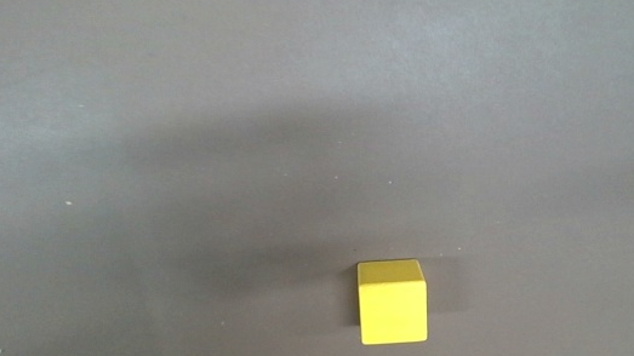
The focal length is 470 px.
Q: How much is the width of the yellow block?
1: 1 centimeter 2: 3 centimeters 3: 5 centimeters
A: 3: 5 centimeters
